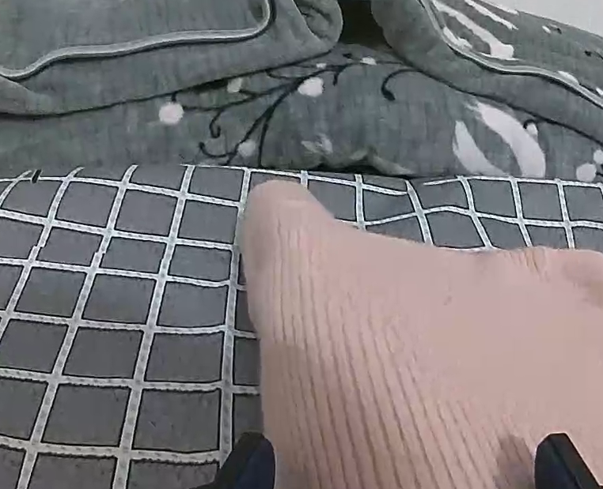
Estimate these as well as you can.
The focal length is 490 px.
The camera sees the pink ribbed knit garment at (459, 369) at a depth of 13.8 centimeters.
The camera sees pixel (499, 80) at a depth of 38.5 centimeters.
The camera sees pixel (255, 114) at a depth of 37.1 centimeters.
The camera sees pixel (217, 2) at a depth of 39.2 centimeters.
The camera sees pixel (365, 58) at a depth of 38.9 centimeters.
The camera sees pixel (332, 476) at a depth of 10.7 centimeters.
